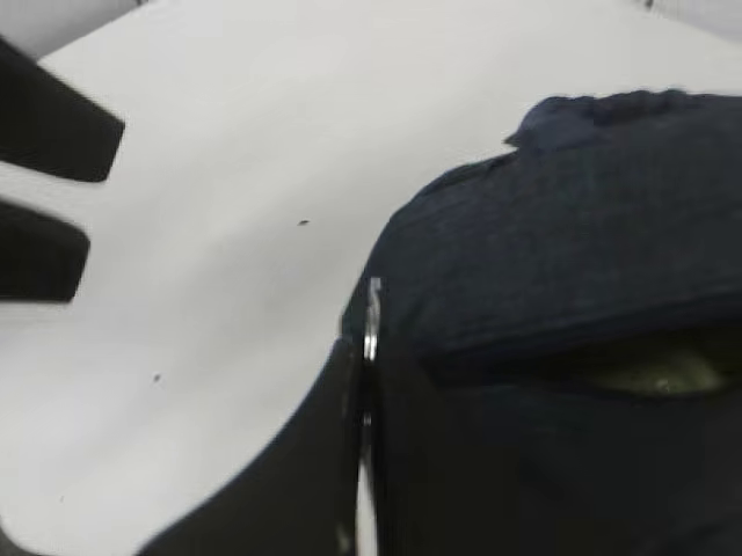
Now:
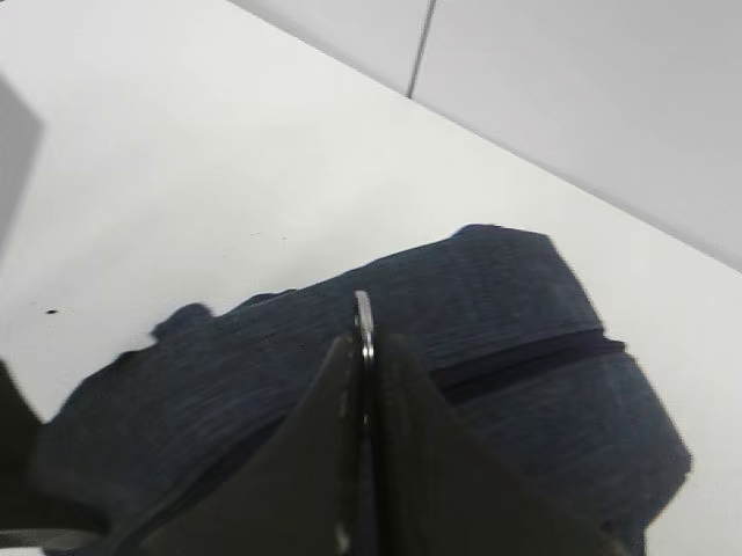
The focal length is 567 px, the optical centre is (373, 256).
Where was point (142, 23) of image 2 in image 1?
out of view
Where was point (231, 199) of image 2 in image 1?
[479, 124]
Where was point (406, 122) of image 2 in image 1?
[667, 44]
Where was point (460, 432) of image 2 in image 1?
on the gripper
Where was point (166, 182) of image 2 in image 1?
[415, 109]
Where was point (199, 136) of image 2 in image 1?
[444, 66]
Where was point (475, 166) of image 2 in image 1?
out of view
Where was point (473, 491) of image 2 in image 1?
on the gripper
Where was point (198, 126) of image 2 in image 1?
[442, 58]
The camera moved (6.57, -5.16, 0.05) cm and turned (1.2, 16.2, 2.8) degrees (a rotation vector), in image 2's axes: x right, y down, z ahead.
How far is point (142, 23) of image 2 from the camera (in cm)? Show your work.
Match in image 1: out of view, so can't triangulate
Depth ≈ 61.9 cm
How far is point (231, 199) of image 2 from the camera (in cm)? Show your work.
Match in image 1: (479, 124)
Lens distortion: small
Corrected for the turn = (479, 124) rotated by (-1.2, -16.2, -2.8) degrees = (311, 137)
Shift in x = 311 − 231 = 80 px
Pixels from centre = 311 − 373 = -62 px
Depth = (focal length × move right − pixels from centre × move ahead) ÷ shift = (567 × 6.57 − (-62) × 0.05) ÷ 80 = (3725.19 − (-3.1)) ÷ 80 = 3728.29 ÷ 80 = 46.6 cm
